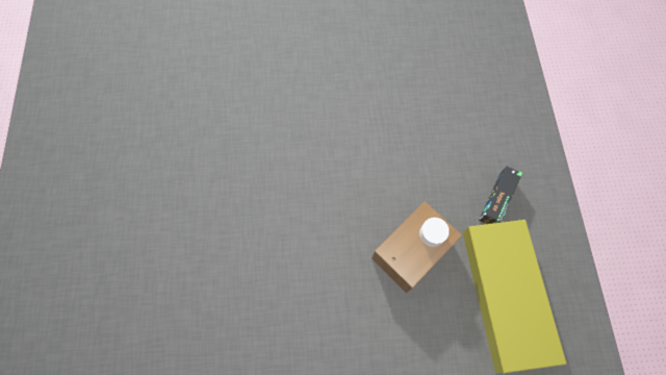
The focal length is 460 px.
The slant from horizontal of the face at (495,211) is 1°.
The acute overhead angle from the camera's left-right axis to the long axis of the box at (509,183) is 61°.
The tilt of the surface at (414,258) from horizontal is 0°.
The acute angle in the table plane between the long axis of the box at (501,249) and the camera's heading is 9°.
